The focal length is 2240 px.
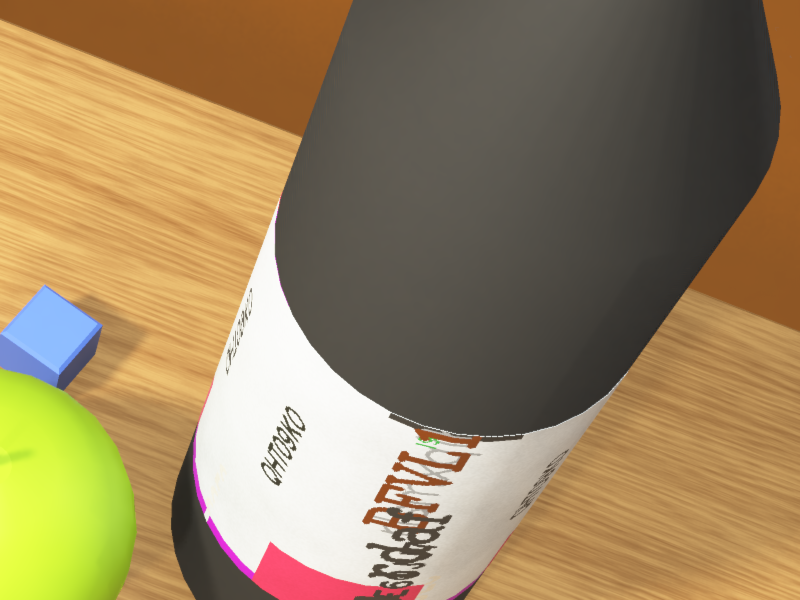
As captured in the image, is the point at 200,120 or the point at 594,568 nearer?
the point at 594,568

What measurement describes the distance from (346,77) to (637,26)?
0.065 meters

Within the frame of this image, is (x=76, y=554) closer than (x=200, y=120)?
Yes

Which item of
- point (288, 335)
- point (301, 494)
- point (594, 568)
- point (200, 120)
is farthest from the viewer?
point (200, 120)

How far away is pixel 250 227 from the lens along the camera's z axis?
67.6cm

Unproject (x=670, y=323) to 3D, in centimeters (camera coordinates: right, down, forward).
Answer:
(8.4, 0.7, 69.5)

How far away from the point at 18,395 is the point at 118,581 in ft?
0.176

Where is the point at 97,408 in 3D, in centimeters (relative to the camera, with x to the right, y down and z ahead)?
(-8.6, 3.1, 63.5)

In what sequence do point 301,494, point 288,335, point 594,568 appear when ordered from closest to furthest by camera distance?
1. point 288,335
2. point 301,494
3. point 594,568

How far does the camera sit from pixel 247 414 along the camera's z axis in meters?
0.530

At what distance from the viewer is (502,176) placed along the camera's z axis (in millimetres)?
408

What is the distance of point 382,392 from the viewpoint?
47.5 cm

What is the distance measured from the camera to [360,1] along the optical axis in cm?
43.0

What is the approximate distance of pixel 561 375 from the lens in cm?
46.0

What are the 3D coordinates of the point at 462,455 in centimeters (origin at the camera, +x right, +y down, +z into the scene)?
(1.4, 3.4, 49.0)

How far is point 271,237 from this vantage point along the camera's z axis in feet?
1.632

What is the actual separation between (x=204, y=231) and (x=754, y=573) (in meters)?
0.193

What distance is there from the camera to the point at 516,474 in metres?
0.508

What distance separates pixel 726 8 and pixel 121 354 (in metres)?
0.293

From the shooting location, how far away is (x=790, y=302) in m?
1.589

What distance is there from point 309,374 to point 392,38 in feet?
0.326

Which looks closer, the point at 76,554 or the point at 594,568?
the point at 76,554

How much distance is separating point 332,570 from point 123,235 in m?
0.156
